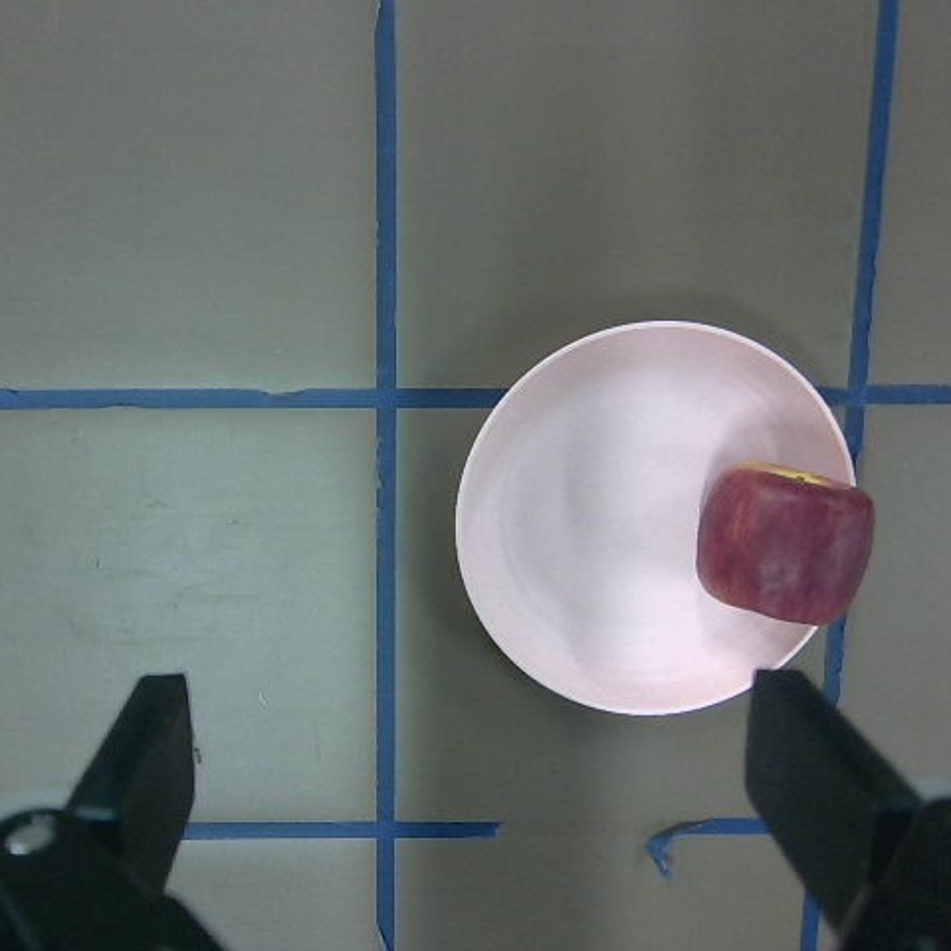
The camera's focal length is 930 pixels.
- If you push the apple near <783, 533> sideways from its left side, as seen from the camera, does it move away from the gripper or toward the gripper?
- Away from the gripper.
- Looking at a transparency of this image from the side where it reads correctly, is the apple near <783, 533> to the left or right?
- Right.
